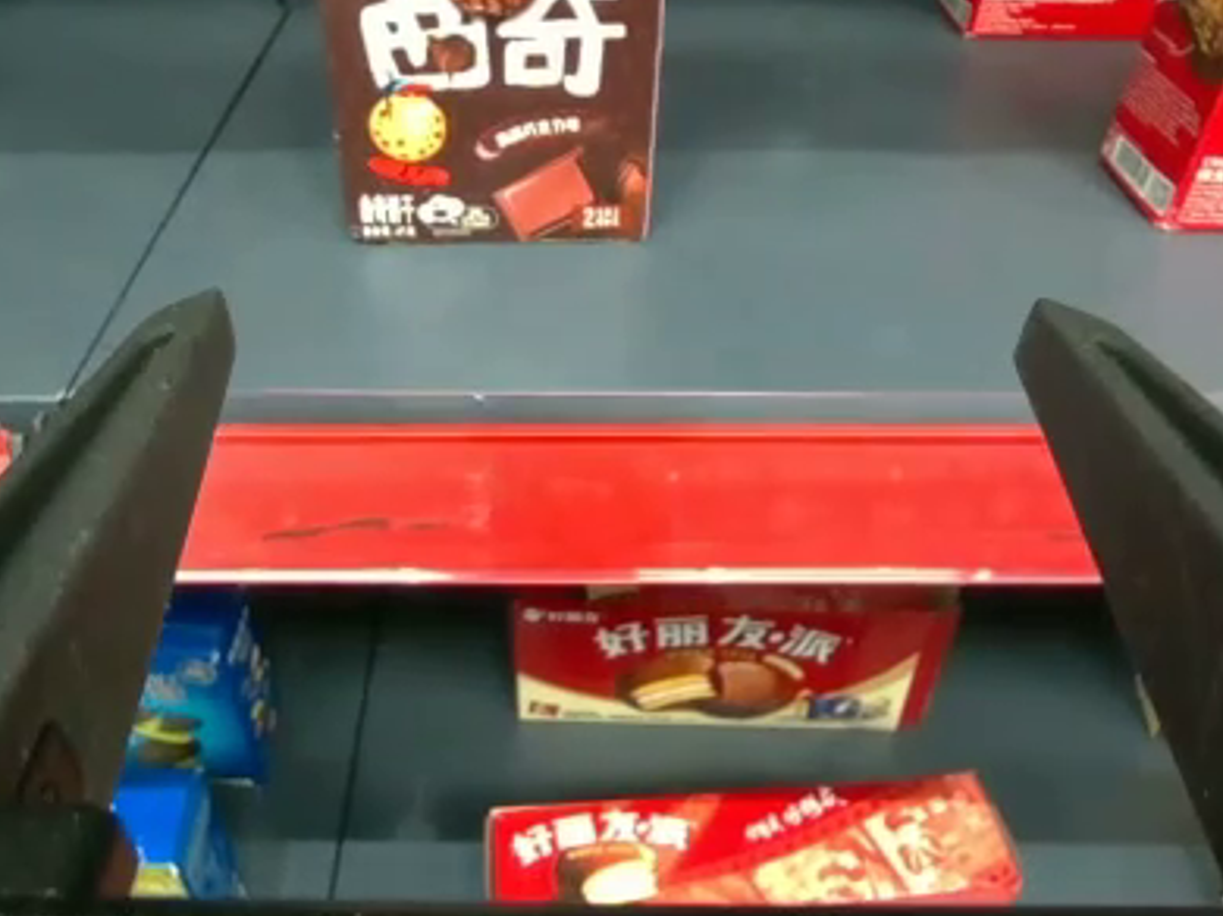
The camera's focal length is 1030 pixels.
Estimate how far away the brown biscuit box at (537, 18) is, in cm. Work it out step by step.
True size ~ 8.9 cm
Edges: (324, 18), (660, 18)
Size in pixels = 660 - 324 = 336 px
Distance = focal length * true size / size in pixels = 1030 * 8.9 / 336 = 27.3 cm
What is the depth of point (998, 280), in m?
0.30
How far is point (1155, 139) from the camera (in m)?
0.32
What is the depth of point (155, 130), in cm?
37.5
